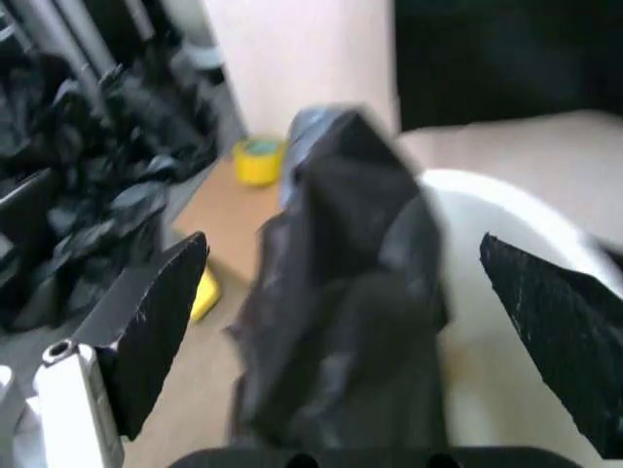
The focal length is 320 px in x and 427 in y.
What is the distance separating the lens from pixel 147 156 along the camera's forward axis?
0.862 m

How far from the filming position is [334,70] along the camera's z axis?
55.3 cm

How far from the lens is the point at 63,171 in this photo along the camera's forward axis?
2.609ft

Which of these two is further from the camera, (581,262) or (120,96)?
(120,96)

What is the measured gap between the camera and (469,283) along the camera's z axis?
35.6cm

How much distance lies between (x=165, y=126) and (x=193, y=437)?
2.038 ft

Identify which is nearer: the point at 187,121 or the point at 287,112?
the point at 287,112

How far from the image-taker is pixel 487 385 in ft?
1.204

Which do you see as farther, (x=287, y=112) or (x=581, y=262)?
(x=287, y=112)

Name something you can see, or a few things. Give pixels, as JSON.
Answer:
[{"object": "bag", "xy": [341, 323]}]

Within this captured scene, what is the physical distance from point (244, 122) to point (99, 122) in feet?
1.435

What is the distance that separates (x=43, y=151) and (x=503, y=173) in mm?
982

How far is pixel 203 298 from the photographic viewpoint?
0.618 metres

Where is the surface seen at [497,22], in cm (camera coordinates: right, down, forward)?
(19.7, -16.4, 32.2)

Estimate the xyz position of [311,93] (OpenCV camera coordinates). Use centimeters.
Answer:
(0.9, -20.7, 61.3)

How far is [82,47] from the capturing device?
0.915 meters

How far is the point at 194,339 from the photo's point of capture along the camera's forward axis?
1.976ft

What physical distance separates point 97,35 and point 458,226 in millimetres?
1078
